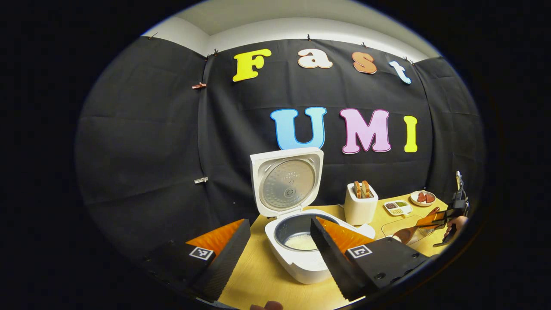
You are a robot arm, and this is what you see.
What distance separates point x=227, y=122 from the camera?
~81.3 centimetres
Say which is more distant from the camera: point x=385, y=207 or point x=389, y=136.
point x=389, y=136
depth of point x=364, y=104
~68.1 centimetres
For this image, determine the depth of point x=196, y=228.
~67.1 centimetres
Please tell me the depth of point x=251, y=199 as seen from the camera.
~85.6 centimetres
distance from camera to point x=286, y=94?
~75.7 centimetres
